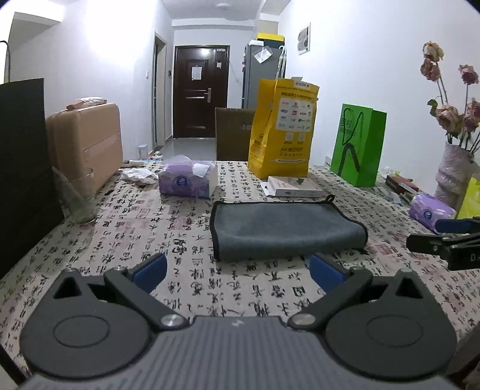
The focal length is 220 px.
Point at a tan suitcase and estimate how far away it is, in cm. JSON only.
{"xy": [87, 140], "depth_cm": 43.4}
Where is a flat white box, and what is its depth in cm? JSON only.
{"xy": [292, 187], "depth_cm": 57.9}
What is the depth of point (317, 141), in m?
1.90
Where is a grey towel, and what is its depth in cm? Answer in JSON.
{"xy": [285, 227], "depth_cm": 40.6}
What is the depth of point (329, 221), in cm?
43.2
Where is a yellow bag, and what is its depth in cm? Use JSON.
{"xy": [283, 140], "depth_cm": 61.6}
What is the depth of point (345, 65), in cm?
128.0
